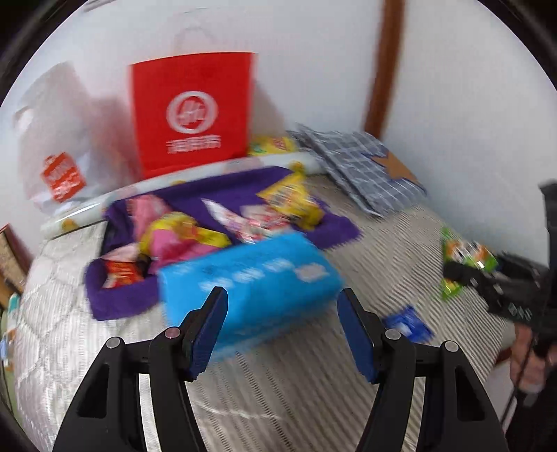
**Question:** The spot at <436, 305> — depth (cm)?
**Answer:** around 23.0 centimetres

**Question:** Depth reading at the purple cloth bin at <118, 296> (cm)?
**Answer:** around 16.6 centimetres

